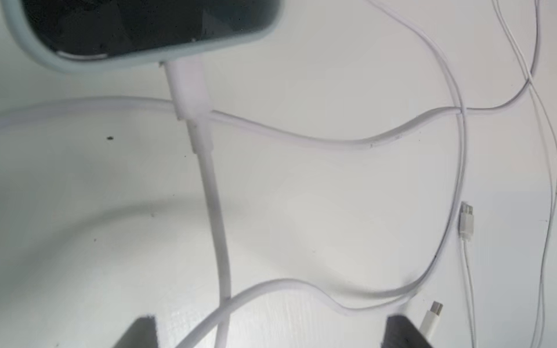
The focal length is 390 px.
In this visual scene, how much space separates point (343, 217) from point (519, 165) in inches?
9.30

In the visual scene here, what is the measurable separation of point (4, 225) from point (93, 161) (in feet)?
0.118

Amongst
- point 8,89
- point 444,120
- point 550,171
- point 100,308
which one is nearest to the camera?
point 8,89

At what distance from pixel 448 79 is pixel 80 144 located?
276 mm

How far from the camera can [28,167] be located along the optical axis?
14.4cm

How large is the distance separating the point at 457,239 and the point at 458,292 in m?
0.035

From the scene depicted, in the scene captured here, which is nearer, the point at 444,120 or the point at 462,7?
the point at 444,120

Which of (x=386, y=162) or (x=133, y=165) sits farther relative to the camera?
(x=386, y=162)

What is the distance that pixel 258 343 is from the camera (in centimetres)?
20.4

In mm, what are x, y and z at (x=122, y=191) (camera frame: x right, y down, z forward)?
(-66, 6, 165)

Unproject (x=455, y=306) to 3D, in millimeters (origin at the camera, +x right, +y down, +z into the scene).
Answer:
(127, 87, 303)

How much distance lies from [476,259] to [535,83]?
0.211m

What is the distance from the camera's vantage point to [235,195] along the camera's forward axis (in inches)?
7.74

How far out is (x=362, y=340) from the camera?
0.246 m

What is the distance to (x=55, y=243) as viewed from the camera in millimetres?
151

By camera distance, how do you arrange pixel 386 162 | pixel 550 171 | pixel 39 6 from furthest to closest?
pixel 550 171 → pixel 386 162 → pixel 39 6

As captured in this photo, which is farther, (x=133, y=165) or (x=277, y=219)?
(x=277, y=219)

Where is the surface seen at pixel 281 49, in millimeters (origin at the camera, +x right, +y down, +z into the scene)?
(2, -67, 214)

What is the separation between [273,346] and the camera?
0.209 meters

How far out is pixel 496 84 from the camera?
36.0cm

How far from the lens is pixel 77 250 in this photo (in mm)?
155

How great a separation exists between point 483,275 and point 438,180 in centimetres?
8.8

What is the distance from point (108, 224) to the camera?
0.530 ft
